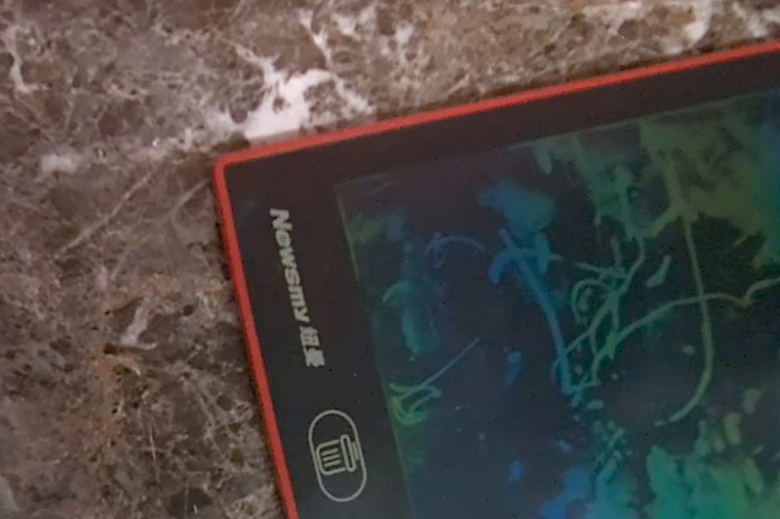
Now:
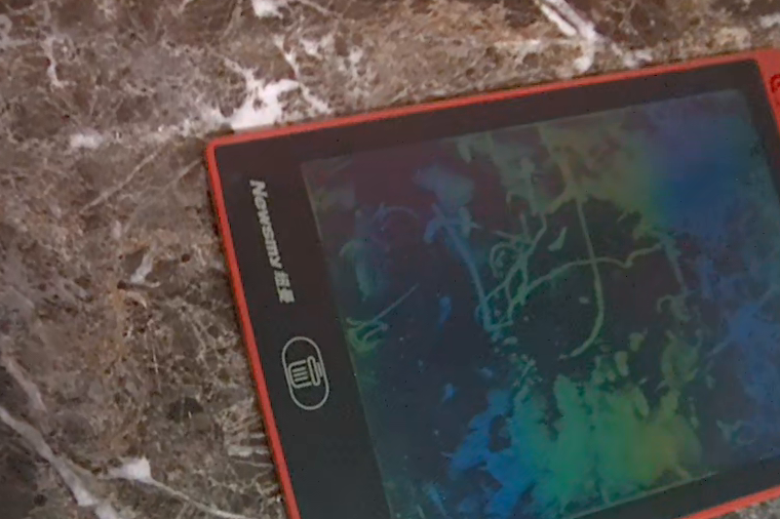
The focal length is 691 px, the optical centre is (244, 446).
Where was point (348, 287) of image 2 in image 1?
[392, 343]
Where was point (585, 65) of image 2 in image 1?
[698, 33]
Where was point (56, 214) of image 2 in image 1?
[26, 261]
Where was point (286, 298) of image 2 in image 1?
[315, 361]
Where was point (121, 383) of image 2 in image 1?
[110, 472]
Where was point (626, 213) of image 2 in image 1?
[746, 235]
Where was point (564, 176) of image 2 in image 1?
[670, 189]
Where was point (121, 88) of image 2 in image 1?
[104, 91]
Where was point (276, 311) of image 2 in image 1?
[302, 377]
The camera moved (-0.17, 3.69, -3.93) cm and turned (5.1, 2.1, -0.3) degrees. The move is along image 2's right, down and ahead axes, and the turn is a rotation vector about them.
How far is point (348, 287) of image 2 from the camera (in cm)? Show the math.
Same point in image 1: (392, 343)
Lens distortion: small, but non-square pixels can throw off triangulation
Depth by eye ≈ 20.9 cm
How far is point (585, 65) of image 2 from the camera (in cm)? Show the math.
Same point in image 1: (698, 33)
Lens distortion: small, but non-square pixels can throw off triangulation
Depth by eye ≈ 24.0 cm
